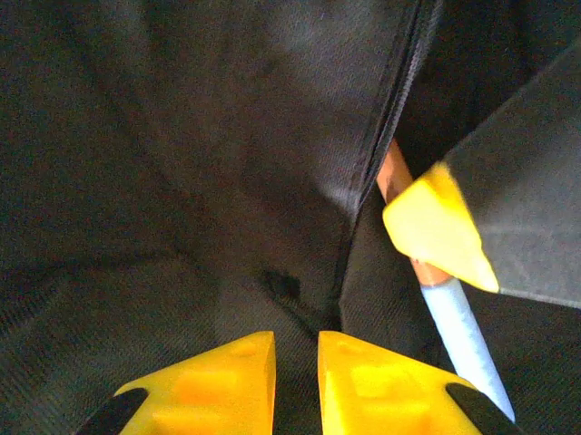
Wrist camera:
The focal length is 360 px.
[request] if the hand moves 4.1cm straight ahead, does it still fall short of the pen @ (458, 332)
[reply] nope
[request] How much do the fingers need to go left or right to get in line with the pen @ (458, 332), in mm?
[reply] 54mm to the right
